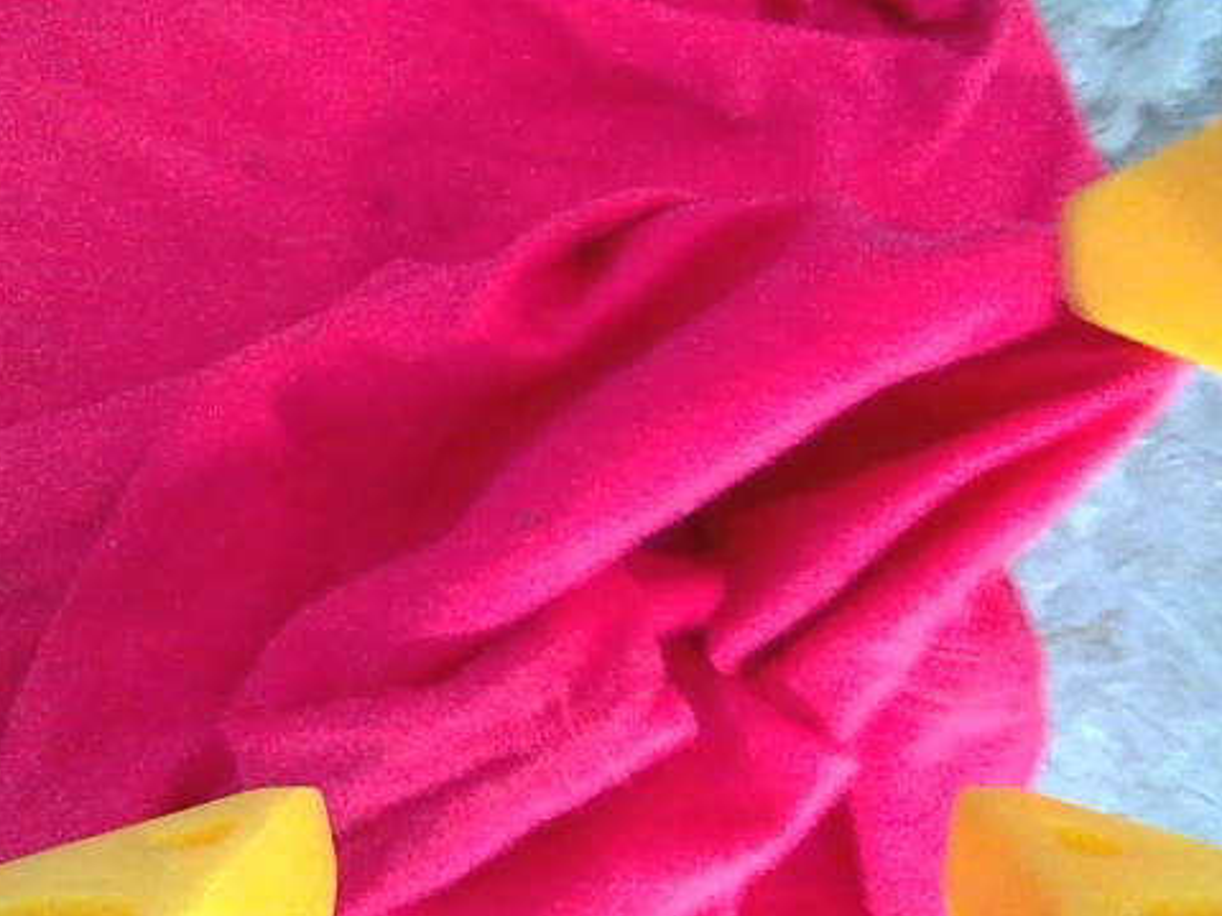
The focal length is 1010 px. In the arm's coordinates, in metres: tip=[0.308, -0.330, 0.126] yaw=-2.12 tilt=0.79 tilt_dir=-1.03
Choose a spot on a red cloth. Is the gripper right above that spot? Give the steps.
Red cloth: pixel (440, 340)
Spot straight below the gripper: (501, 807)
Offset right in the picture ≈ -0.009 m
Offset up in the picture ≈ 0.066 m
Picture right, in the arm's axes = (cos(yaw), sin(yaw)) = (cos(-2.12), sin(-2.12)) = (-0.522, -0.853)
Picture up, in the arm's axes = (-sin(yaw), cos(yaw)) = (0.853, -0.522)
Move = offset right × picture right + offset up × picture up = -0.009 × (-0.522, -0.853) + 0.066 × (0.853, -0.522) = (0.061, -0.027) m
Target = tip + move = (0.308, -0.330) + (0.061, -0.027) = (0.369, -0.357) m
Length of the move = √(0.061² + (-0.027)²) = 0.067 m
Lined up (within 0.02 m)? 0.067 ≥ 0.02, so no
